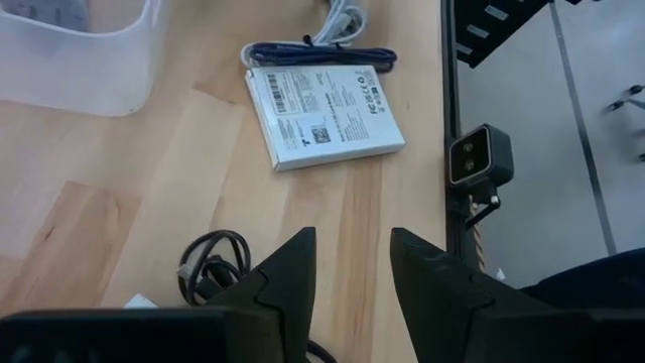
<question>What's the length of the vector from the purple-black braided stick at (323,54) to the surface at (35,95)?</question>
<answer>20.7 cm</answer>
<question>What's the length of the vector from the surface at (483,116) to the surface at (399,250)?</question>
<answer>196.3 cm</answer>
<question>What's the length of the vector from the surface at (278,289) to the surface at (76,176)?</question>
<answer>18.9 cm</answer>
